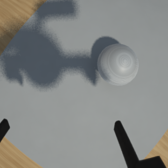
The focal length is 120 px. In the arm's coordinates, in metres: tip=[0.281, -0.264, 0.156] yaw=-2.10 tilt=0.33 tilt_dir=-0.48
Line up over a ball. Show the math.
Ball: at (117, 64)
Spot straight below the gripper: (66, 110)
Offset right in the image: about 0.063 m
Offset up in the image: about 0.061 m
Image right, in the arm's axes = (cos(yaw), sin(yaw)) = (cos(-2.10), sin(-2.10)) = (-0.505, -0.863)
Image up, in the arm's axes = (-sin(yaw), cos(yaw)) = (0.863, -0.505)
Move = offset right * image right + offset up * image up = 0.063 * (-0.505, -0.863) + 0.061 * (0.863, -0.505) = (0.021, -0.085) m
Goal = tip + move = (0.281, -0.264) + (0.021, -0.085) = (0.302, -0.349) m
Length of the move = sqrt(0.021^2 + (-0.085)^2) = 0.088 m
Lined up already (within 0.02 m)? 0.088 >= 0.02, so no
